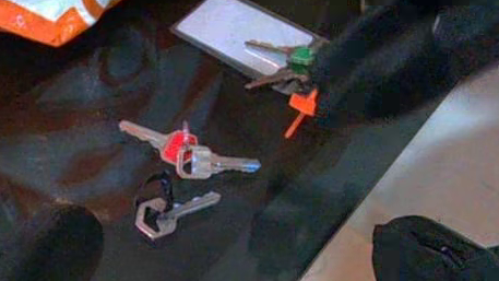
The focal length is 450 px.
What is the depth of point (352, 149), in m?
0.263
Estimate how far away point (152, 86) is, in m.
0.281
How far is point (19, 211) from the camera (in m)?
0.241
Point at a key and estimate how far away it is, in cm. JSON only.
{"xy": [198, 164], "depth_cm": 25.1}
